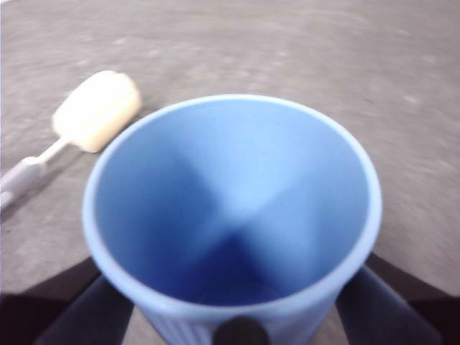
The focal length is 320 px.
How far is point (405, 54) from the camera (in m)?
0.367
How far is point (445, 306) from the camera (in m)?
0.067
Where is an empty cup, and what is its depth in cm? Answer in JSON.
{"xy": [230, 216], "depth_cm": 14.1}
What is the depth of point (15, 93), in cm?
42.5
